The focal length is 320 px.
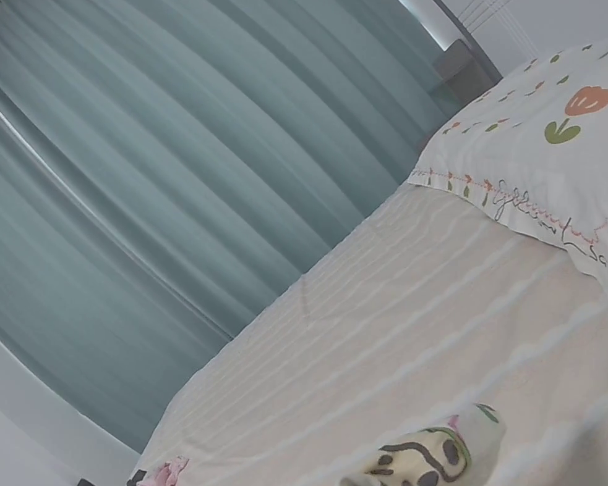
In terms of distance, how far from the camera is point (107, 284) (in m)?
1.659

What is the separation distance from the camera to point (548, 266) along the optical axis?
0.252 meters

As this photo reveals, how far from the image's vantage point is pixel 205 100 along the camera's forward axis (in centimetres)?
136.9

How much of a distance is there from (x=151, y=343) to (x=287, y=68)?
5.162 feet

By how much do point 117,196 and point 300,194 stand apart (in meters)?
0.916

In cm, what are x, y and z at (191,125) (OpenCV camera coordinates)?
(-49.2, -52.8, 140.4)

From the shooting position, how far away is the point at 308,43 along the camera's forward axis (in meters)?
1.273

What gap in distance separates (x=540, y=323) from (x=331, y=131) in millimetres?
1254

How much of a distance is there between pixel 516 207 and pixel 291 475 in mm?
401

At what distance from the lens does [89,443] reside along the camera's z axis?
194.4 centimetres

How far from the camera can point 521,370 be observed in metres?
0.192

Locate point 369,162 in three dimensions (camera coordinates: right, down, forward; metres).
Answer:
(0.270, -0.349, 1.363)

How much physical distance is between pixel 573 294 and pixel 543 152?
0.452 feet

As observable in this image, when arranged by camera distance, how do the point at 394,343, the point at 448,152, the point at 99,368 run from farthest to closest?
1. the point at 99,368
2. the point at 448,152
3. the point at 394,343

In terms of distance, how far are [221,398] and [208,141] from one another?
1079 millimetres

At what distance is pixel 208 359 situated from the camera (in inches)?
67.53

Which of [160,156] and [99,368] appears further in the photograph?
[99,368]

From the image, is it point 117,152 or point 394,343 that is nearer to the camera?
point 394,343

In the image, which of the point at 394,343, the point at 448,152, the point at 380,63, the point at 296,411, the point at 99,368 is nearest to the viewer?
the point at 394,343

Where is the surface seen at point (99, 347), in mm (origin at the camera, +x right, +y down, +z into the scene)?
(-1314, 584, 1788)

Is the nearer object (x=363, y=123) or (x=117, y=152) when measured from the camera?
(x=363, y=123)

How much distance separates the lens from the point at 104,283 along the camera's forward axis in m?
1.657

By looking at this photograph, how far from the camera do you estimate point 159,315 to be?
1.676 metres
